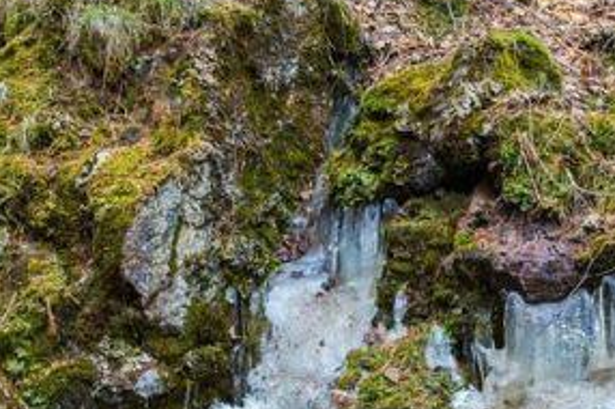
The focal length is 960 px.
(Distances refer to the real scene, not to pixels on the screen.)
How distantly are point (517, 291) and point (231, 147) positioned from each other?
2566 millimetres

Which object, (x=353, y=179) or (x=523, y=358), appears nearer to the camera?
(x=523, y=358)

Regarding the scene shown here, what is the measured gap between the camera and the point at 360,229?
7541mm

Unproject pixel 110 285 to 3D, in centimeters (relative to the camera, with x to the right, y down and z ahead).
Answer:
(-131, 55, 669)

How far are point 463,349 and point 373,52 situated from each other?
10.7ft

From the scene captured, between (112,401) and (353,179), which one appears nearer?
(112,401)

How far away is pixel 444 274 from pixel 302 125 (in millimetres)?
2063

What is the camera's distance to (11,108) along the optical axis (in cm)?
821

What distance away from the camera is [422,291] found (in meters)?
6.98

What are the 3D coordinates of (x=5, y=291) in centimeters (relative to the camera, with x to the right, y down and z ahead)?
(-207, 62, 697)

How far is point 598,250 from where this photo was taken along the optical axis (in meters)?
6.24

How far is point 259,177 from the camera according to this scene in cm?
778

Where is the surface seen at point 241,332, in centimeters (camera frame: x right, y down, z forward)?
(-47, 92, 700)

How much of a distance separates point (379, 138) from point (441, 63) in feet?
2.96

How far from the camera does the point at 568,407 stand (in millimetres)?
6127

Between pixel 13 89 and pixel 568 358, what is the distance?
16.4 ft

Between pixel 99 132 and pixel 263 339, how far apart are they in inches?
83.9

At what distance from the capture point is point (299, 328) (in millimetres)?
7191

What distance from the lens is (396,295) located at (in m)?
7.08

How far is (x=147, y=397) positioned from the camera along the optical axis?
639 centimetres

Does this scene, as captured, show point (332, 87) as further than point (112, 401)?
Yes
